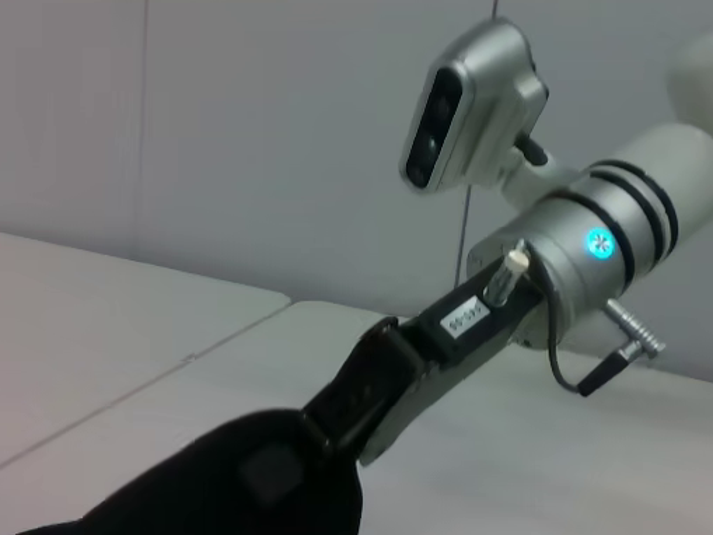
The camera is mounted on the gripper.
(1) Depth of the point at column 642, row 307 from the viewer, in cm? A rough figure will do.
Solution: approximately 84 centimeters
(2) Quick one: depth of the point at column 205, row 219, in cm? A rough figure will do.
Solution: approximately 96 centimeters
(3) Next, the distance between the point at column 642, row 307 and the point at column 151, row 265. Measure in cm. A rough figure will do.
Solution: approximately 53 centimeters
